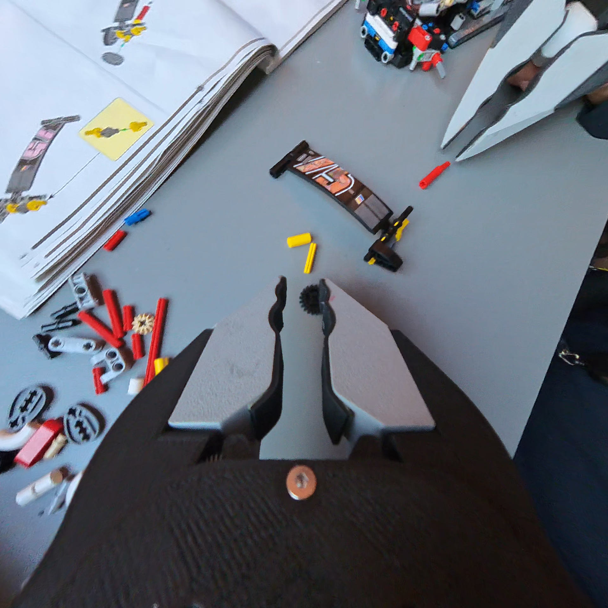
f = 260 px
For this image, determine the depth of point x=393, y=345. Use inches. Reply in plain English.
The depth of point x=393, y=345 is 3.5 inches.
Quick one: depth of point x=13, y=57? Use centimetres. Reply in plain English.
In camera coordinates, point x=13, y=57 has a depth of 17.2 centimetres.
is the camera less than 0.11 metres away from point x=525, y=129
No
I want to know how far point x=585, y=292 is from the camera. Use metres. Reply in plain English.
Along the camera's viewing axis, point x=585, y=292 is 0.314 metres out.
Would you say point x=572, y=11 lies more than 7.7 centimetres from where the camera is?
Yes
